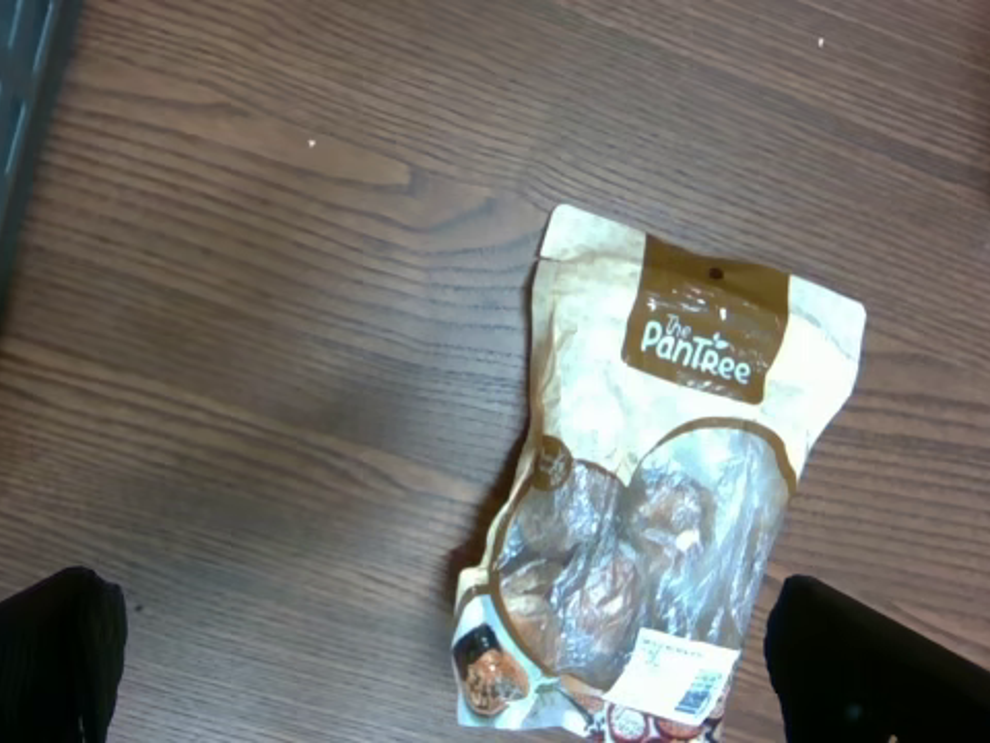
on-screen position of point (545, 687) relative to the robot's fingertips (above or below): Below
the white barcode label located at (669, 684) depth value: 0.280 m
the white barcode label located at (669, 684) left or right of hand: Right
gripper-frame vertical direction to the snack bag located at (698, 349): Down
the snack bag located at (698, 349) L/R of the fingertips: Right
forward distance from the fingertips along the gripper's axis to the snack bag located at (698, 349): 0.196 m
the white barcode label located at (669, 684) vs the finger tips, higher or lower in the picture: Lower
